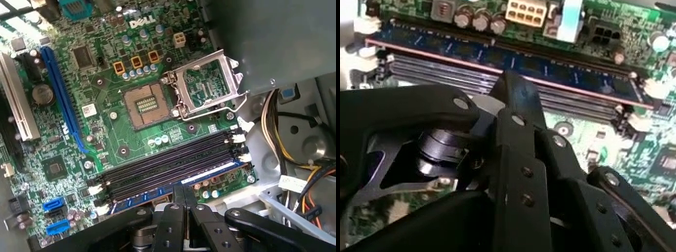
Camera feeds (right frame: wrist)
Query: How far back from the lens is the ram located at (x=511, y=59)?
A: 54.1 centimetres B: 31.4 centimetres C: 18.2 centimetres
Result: C
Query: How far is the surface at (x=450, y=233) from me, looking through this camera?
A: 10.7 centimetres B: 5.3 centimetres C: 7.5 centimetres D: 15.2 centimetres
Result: C
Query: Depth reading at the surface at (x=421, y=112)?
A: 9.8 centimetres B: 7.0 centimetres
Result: A
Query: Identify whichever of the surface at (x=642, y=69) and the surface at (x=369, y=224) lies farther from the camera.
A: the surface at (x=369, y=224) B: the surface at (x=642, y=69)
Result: A
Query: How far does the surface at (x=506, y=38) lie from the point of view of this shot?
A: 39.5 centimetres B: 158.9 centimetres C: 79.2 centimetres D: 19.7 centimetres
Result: D
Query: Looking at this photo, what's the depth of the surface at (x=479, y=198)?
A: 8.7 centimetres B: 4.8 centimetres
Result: A
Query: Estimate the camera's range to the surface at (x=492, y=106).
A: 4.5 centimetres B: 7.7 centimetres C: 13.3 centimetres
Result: C
